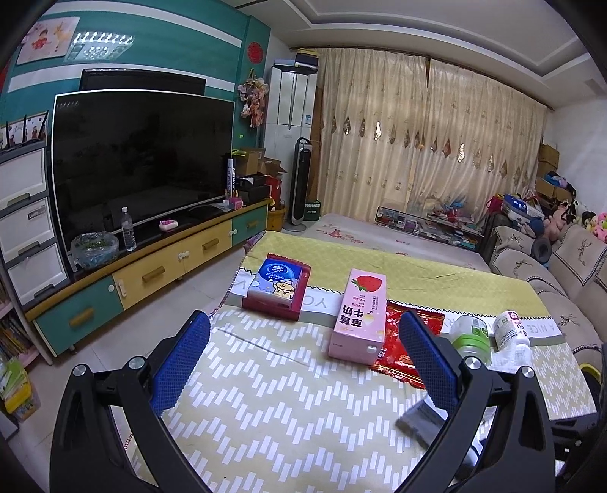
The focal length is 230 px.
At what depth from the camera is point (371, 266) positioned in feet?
1.204

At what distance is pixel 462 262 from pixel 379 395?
2.125m

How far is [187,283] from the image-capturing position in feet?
4.679

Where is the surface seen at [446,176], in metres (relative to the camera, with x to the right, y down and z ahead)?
(1.743, -0.884, 2.312)

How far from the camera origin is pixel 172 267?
50.21 inches

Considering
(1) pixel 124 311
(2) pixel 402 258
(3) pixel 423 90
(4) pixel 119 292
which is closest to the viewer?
(2) pixel 402 258

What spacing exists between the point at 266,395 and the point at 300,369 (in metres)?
0.044

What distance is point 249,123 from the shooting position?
2183mm

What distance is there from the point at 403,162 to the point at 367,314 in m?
2.778

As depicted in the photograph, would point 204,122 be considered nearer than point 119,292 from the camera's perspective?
No

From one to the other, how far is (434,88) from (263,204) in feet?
7.924

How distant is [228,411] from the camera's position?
15.0 cm

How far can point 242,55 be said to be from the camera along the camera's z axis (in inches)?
66.79

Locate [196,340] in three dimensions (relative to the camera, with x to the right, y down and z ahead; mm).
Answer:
(-46, 40, 90)

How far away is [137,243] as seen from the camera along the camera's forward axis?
1.066 m

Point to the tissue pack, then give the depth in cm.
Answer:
(279,283), 27.7 cm

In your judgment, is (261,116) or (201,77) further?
(261,116)

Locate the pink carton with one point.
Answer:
(360,315)

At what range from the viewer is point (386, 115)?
2308 mm
